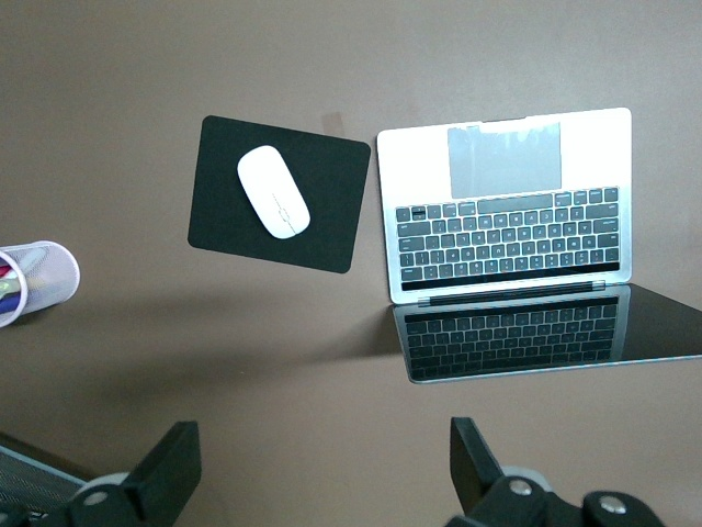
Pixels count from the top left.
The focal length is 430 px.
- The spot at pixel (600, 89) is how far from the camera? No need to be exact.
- 502 millimeters
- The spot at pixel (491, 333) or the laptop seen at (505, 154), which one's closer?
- The spot at pixel (491, 333)
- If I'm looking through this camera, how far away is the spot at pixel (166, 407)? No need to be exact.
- 563 millimeters
